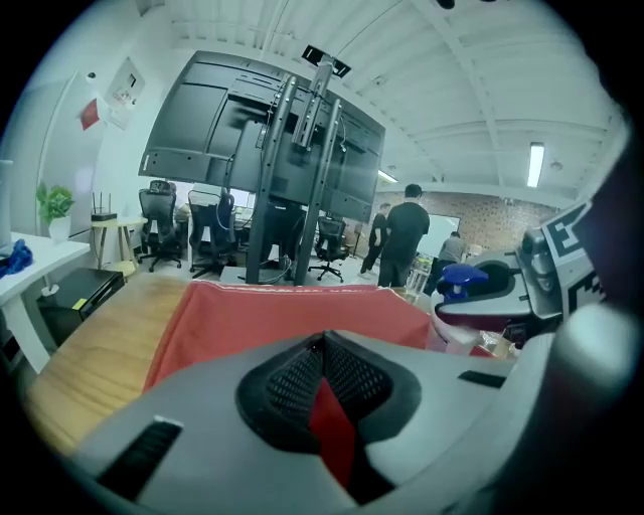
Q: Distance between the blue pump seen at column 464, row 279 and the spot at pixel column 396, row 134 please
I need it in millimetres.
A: 3369
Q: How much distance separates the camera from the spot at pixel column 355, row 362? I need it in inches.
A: 2.7
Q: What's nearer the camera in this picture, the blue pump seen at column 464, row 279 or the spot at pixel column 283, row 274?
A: blue pump seen at column 464, row 279
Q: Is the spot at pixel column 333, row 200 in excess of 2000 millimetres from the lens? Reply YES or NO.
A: NO
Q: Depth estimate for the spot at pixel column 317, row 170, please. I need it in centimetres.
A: 57.4
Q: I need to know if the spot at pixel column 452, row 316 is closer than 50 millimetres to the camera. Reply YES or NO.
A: NO
